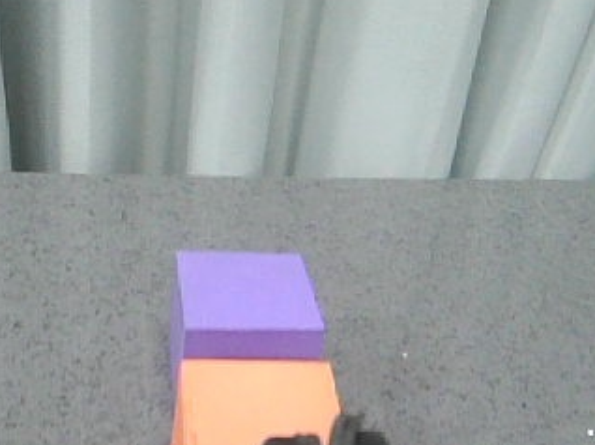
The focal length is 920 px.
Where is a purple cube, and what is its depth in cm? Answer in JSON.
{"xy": [242, 303], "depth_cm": 40.2}
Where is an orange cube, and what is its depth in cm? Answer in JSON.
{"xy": [234, 402], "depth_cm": 34.9}
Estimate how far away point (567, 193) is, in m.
0.676
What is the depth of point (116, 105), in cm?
60.7
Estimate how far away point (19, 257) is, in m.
0.508
